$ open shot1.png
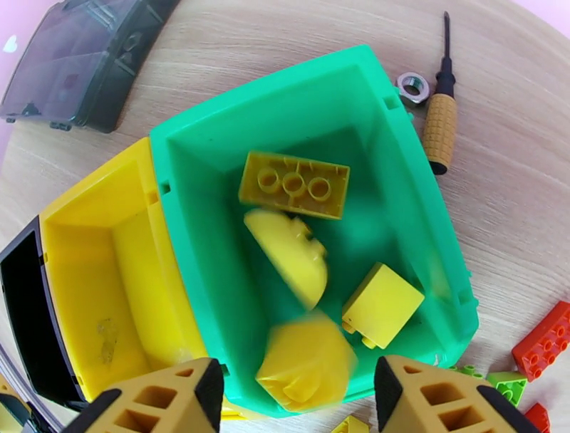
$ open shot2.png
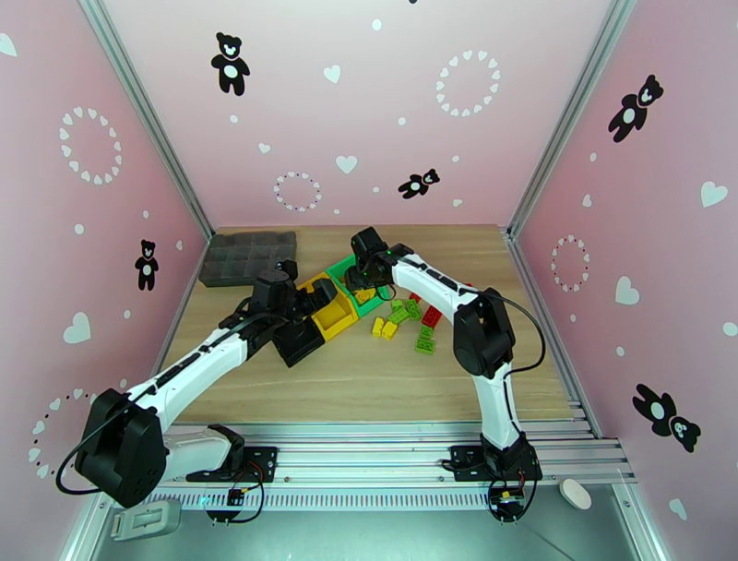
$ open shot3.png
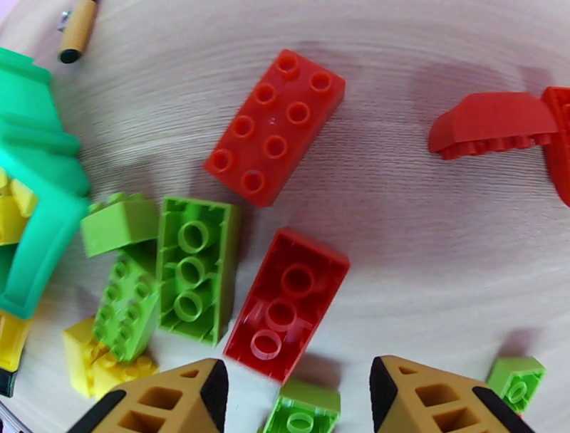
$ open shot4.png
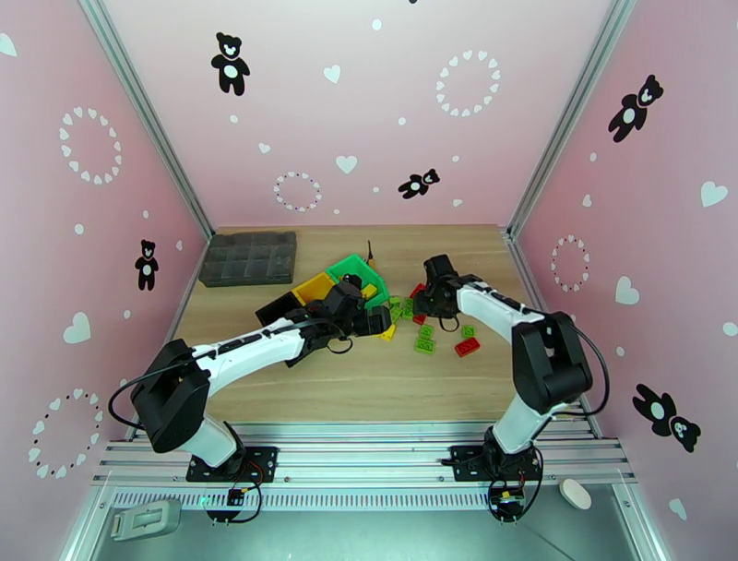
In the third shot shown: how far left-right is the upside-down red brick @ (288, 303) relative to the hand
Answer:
4 mm left
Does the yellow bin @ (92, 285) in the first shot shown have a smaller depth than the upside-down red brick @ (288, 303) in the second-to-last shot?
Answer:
nope
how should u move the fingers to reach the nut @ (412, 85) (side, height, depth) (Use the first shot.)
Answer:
84 mm right / 88 mm up / 155 mm forward
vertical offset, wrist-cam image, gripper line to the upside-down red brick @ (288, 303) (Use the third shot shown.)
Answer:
1 mm up
